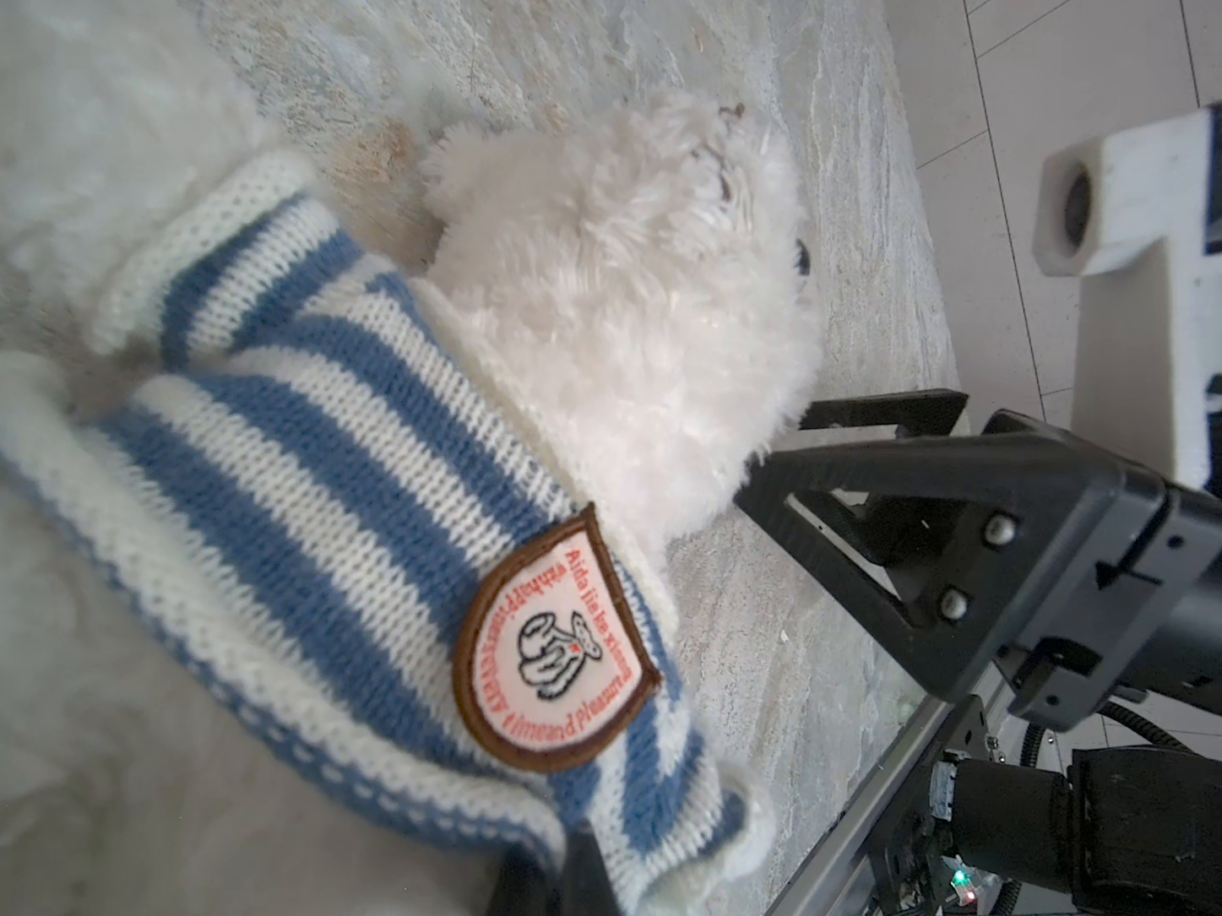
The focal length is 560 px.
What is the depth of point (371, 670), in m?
0.081
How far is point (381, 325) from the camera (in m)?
0.097
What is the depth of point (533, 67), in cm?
22.8
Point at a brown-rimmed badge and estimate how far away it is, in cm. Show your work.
Position in the image: (558, 677)
Opposite edges: (506, 559), (587, 760)
Span in the image = √((587 − 506)² + (760 − 559)²) = 217 px
Real span ≈ 3.2 cm
Depth = focal length × real span / span in the image = 560 × 3.2 / 217 = 8.3 cm
